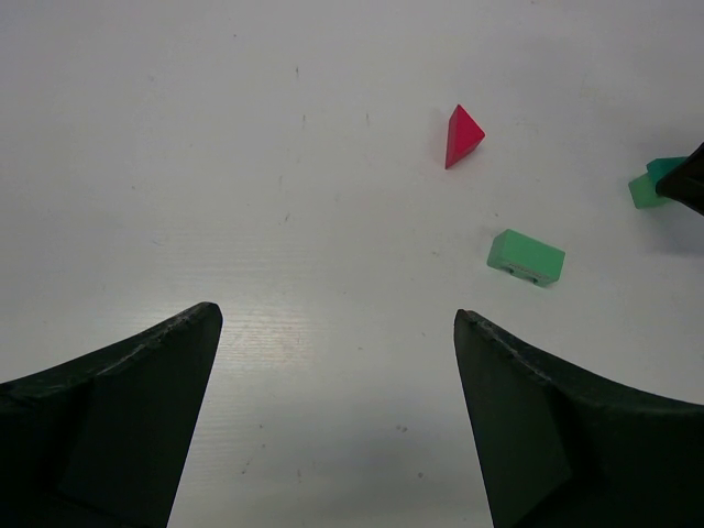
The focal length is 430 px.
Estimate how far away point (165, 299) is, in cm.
36.7
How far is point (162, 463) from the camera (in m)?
0.109
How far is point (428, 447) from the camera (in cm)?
36.6
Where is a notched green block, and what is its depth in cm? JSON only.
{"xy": [517, 253], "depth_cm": 38.7}
